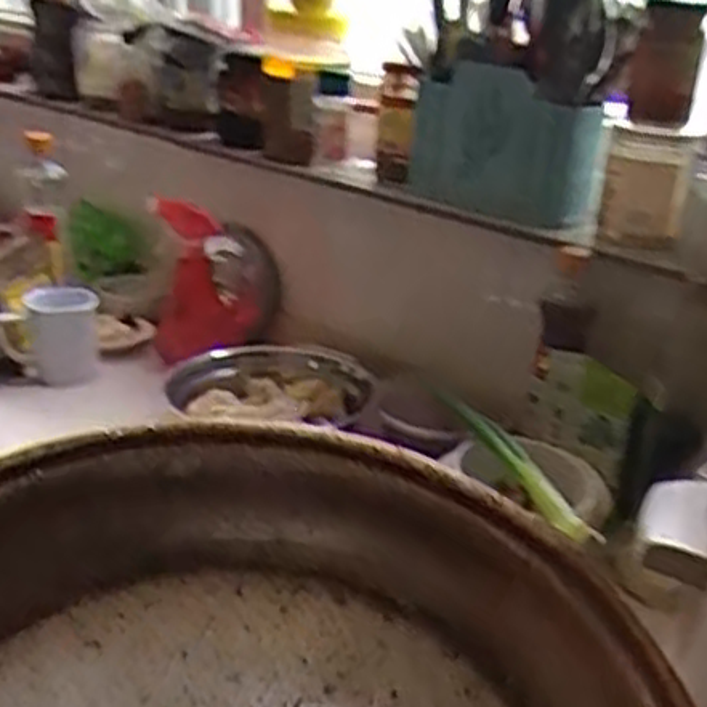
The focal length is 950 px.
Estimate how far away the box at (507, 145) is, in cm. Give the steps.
Endpoints: (414, 125), (604, 161)
True size: about 17.7 cm
Size in pixels = sqrt((604 - 414)^2 + (161 - 125)^2) = 193 px
Depth = focal length * true size / size in pixels = 950 * 17.7 / 193 = 87.1 cm
